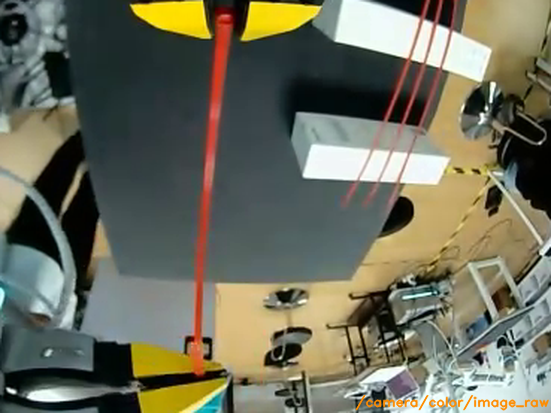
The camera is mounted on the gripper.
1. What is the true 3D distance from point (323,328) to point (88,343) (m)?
3.30
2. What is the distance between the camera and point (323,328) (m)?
3.14
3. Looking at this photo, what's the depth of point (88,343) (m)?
0.14
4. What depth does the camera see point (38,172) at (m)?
1.37
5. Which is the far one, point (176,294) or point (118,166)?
point (176,294)
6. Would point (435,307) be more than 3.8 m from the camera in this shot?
no
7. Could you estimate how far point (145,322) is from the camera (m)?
1.63
